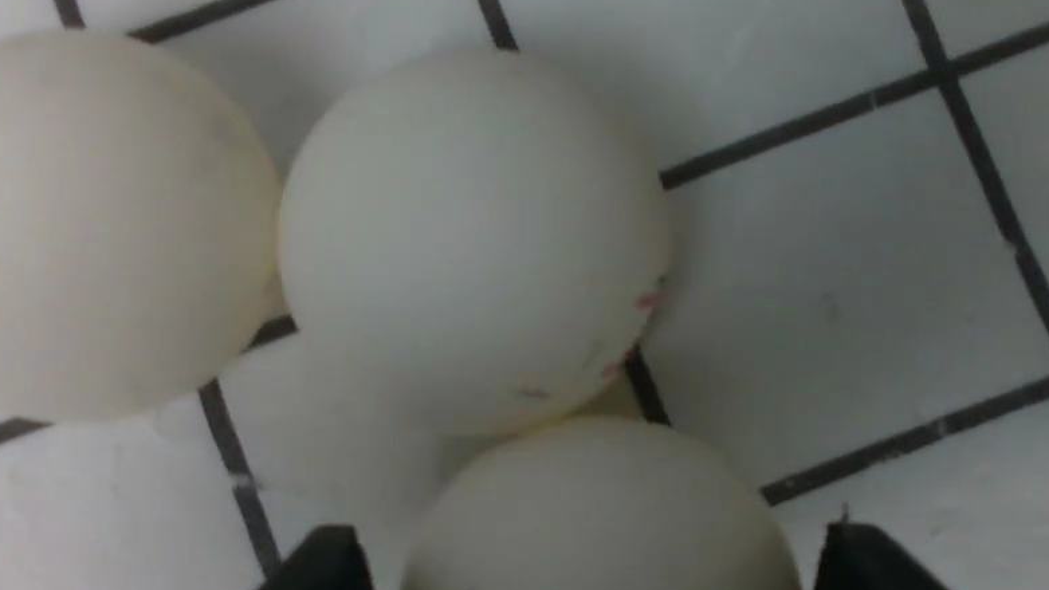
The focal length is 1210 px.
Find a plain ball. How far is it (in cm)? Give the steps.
Location: (69, 204)
Edges: (69, 31), (69, 419)
Size in the image = 419 − 31 = 388 px
Physical size ≈ 4.0 cm
Distance from the camera = focal length × physical size / size in the image = 1210 × 4.0 / 388 = 12.5 cm
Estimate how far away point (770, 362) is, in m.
0.150
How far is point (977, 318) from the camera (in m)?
0.151
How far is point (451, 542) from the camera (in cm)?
11.0
